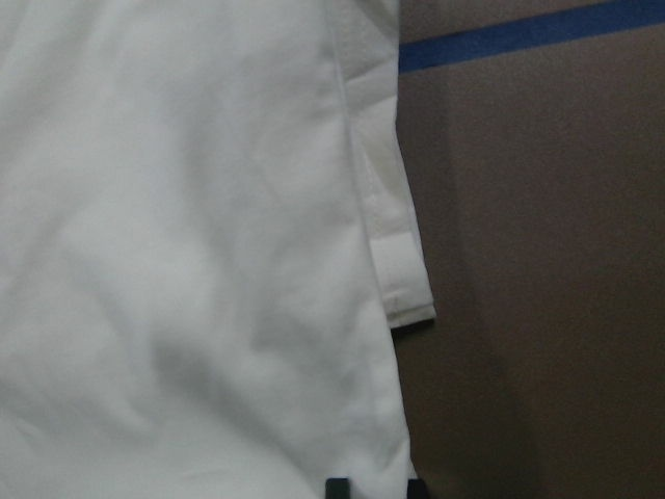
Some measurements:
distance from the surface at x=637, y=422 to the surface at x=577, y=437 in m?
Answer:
0.018
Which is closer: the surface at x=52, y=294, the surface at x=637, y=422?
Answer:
surface at x=637, y=422
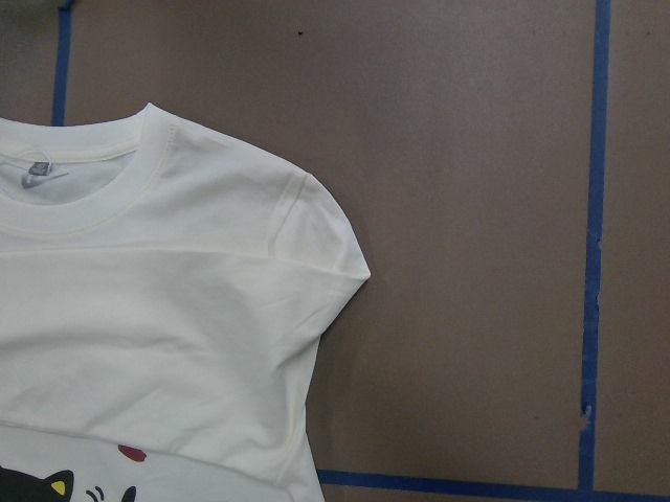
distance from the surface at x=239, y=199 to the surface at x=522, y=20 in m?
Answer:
0.241
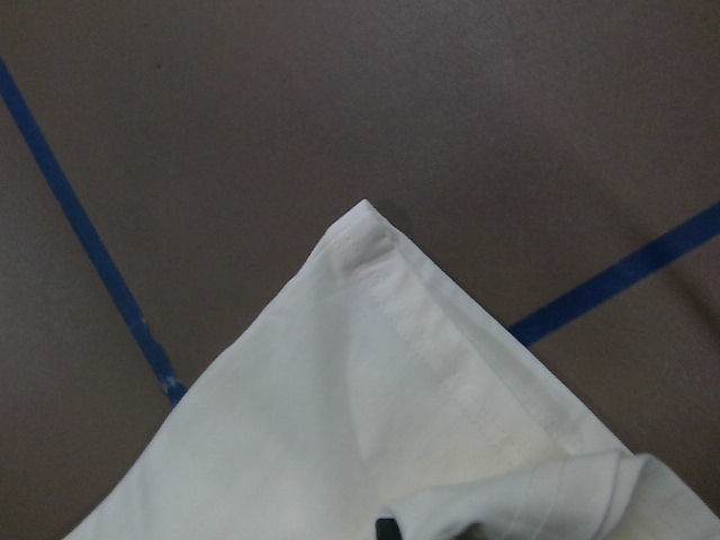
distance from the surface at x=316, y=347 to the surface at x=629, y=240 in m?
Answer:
0.124
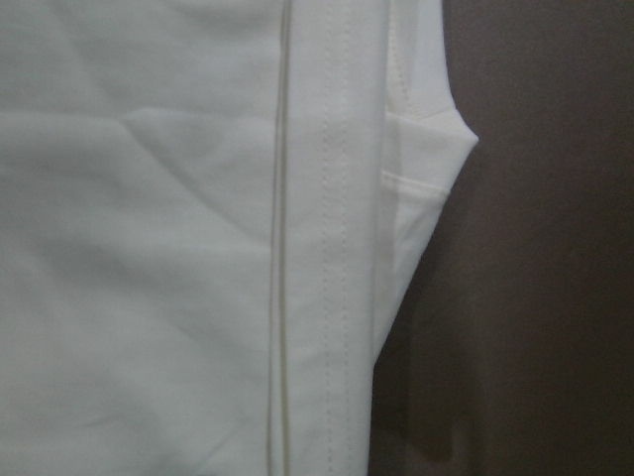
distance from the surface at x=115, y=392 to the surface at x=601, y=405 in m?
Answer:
0.174
